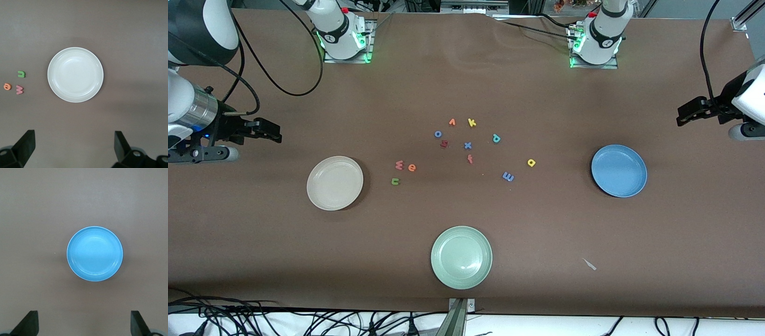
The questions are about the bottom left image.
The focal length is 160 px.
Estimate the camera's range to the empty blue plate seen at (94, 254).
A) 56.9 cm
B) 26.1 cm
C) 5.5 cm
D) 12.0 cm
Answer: A
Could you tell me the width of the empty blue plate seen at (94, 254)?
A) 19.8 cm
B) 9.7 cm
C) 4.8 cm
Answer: A
